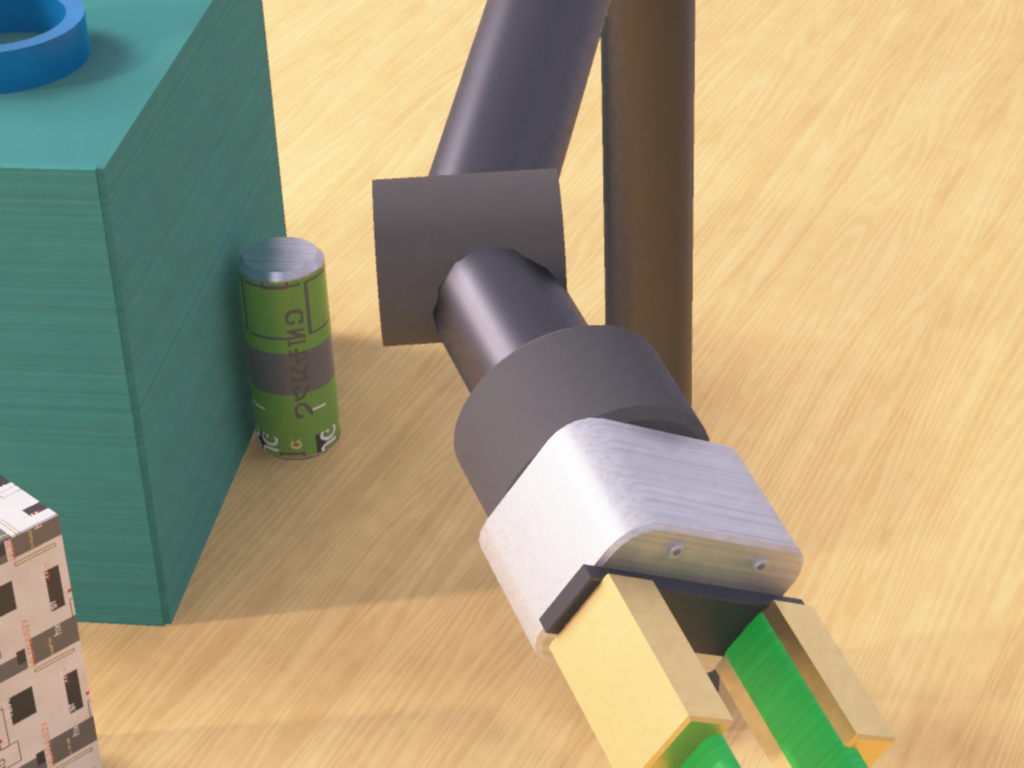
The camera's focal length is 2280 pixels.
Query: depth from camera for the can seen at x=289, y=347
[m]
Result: Around 1.38 metres.
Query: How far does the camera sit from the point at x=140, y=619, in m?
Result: Looks like 1.29 metres.
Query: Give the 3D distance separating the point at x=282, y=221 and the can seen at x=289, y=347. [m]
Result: They're about 0.16 metres apart.
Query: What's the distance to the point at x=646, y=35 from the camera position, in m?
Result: That's 0.98 metres.
